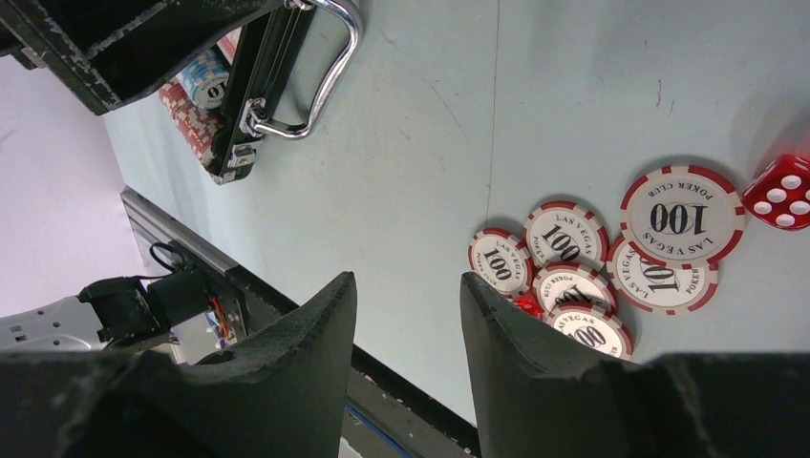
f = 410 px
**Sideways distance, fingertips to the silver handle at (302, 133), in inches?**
Just about 2.8 inches to the left.

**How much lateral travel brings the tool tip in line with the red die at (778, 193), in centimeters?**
11.1 centimeters to the right, more or less.

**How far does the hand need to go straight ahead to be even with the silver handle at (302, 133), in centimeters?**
About 14.9 centimeters.

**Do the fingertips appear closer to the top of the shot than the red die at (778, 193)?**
No.

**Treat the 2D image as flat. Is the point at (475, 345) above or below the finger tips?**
In the 2D image, the point at (475, 345) is below the finger tips.

